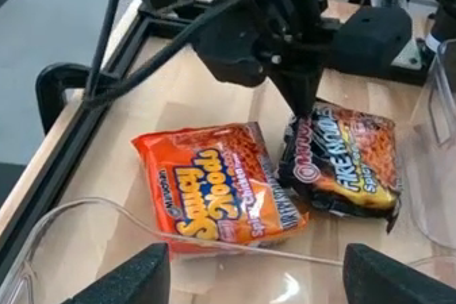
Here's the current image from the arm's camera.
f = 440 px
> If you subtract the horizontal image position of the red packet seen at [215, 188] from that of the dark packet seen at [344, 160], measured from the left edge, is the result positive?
Yes.
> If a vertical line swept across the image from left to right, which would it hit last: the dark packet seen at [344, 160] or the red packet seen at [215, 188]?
The dark packet.
